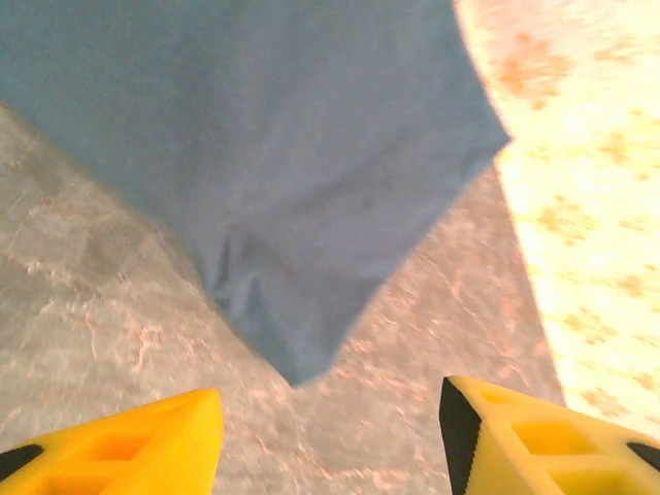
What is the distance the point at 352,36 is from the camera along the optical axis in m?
0.22

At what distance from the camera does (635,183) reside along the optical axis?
1.001ft

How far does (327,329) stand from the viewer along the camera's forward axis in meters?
0.22

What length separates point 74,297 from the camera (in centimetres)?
17.4

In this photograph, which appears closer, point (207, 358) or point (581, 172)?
point (207, 358)

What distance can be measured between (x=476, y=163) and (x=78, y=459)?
0.28 metres

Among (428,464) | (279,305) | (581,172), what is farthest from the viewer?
(428,464)

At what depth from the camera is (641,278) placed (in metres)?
0.35

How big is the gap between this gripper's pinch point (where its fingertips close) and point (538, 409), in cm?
4.3

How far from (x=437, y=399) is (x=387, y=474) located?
0.243 feet

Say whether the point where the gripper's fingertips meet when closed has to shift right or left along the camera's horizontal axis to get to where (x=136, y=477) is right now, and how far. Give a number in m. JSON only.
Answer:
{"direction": "left", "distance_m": 0.028}

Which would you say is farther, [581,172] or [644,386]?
[644,386]

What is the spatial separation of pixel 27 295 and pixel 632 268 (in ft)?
1.43

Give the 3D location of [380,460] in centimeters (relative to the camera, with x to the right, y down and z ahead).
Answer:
(4.2, 16.3, 31.1)

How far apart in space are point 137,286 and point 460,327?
10.54 inches

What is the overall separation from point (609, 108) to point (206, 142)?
28.2 centimetres

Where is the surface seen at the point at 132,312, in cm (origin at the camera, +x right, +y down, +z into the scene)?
(-9.0, 3.0, 18.9)

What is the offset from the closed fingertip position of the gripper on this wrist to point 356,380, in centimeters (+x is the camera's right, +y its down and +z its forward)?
(2.1, 5.8, 19.1)

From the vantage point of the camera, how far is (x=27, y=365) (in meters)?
0.17

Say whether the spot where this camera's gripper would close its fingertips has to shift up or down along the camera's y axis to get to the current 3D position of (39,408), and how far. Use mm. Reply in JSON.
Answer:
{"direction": "down", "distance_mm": 34}

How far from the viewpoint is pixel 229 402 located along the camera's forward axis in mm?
226

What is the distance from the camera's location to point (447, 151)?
0.872 ft

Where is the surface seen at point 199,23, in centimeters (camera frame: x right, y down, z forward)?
(-5.3, -9.6, 17.2)

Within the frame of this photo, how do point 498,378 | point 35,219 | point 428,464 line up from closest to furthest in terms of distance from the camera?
1. point 35,219
2. point 428,464
3. point 498,378

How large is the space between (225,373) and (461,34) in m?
0.27

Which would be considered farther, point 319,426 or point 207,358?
point 319,426

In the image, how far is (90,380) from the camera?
0.18 meters
